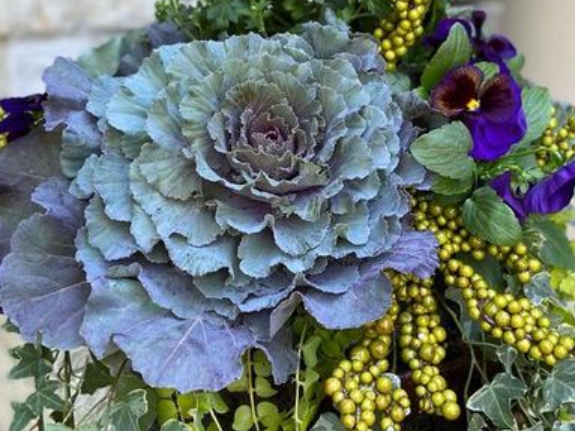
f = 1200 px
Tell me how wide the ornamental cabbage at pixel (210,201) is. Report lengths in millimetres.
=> Just about 280 mm.
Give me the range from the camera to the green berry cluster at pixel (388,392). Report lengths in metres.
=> 0.776 m.
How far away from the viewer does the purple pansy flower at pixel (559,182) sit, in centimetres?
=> Somewhere near 80.7 cm.
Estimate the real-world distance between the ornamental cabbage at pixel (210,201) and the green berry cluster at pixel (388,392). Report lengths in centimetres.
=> roughly 17.0 cm
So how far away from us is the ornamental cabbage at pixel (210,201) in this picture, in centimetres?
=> Its depth is about 78.6 cm.
